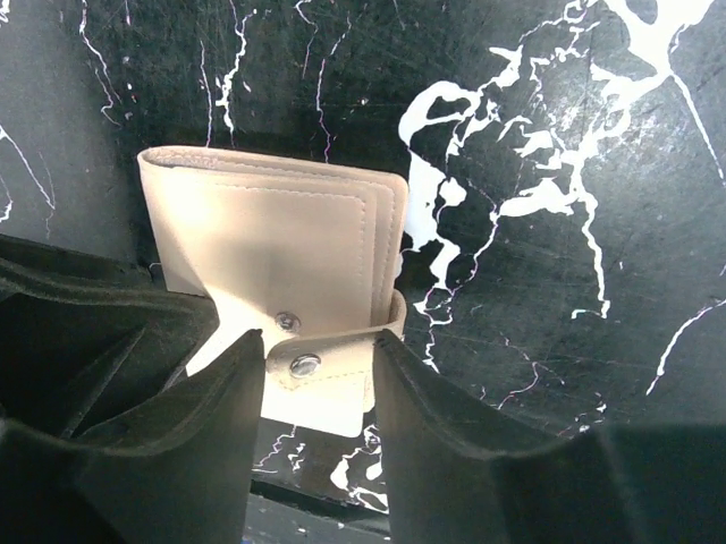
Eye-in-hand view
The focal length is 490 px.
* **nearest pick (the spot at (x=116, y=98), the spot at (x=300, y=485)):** spot at (x=116, y=98)
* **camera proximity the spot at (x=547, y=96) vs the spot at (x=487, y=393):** spot at (x=547, y=96)
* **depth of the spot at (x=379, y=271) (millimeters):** 142
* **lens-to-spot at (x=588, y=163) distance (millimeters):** 133
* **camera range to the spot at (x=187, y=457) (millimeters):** 63
